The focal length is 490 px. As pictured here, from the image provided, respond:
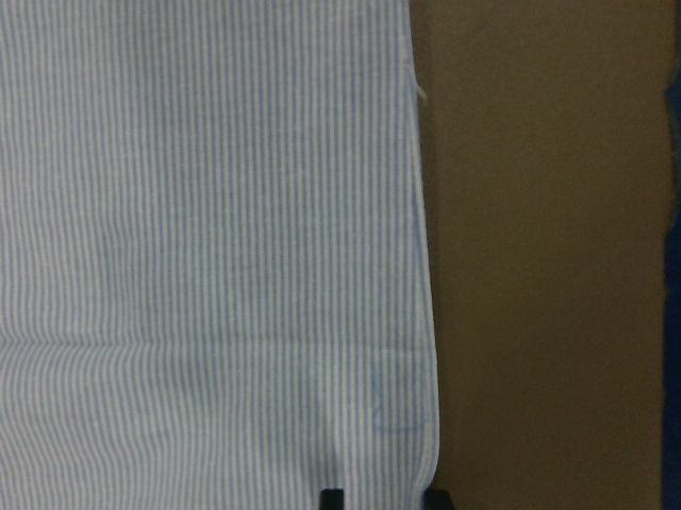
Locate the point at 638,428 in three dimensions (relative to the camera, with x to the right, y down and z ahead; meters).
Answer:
(0.090, 0.053, 0.149)

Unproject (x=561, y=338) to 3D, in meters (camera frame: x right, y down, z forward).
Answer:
(0.066, 0.026, 0.149)

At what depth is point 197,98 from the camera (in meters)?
0.15

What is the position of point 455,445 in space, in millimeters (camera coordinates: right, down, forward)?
(36, 61, 155)

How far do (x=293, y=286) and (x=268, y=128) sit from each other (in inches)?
1.95

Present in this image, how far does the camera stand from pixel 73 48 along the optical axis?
15.5 cm

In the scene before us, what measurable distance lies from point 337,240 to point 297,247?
13 mm

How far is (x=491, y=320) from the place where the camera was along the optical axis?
0.494 feet

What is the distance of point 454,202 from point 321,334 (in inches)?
2.29

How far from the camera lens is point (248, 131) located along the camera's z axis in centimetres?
15.2

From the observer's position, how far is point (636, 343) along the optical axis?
0.15 meters

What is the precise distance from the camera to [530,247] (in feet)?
0.48

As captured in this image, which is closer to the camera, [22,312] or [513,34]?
[513,34]

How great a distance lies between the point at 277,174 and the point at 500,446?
110 mm

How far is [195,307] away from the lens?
15.7 centimetres

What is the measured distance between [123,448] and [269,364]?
58 millimetres

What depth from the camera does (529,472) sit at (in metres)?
0.15

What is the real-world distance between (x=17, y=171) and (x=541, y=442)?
18.8cm

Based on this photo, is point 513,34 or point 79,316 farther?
point 79,316

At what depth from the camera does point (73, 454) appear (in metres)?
0.17
